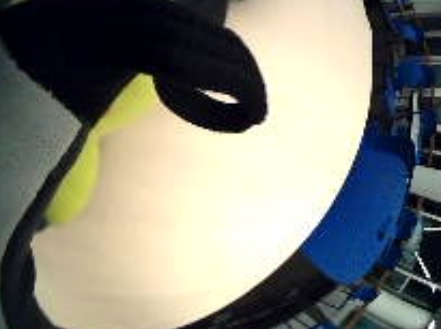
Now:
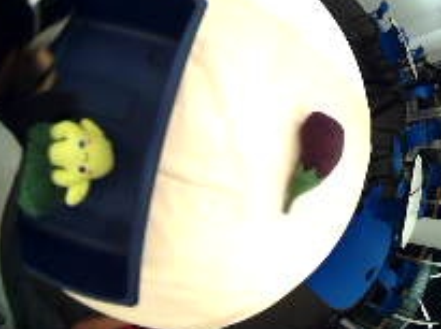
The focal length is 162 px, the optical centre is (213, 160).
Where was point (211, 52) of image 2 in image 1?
out of view
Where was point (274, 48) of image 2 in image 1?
out of view
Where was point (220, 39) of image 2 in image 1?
out of view
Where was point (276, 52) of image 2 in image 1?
out of view
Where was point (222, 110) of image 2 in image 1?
out of view
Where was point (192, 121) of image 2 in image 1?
out of view
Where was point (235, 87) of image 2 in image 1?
out of view
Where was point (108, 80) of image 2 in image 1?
out of view
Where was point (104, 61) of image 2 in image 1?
out of view
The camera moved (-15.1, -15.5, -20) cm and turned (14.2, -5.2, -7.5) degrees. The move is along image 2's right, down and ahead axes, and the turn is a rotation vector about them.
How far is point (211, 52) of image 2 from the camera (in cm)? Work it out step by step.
In image 1: out of view, so can't triangulate
Estimated depth ≈ 24.9 cm
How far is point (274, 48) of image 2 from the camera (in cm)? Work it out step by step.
In image 1: out of view, so can't triangulate
Estimated depth ≈ 28.4 cm
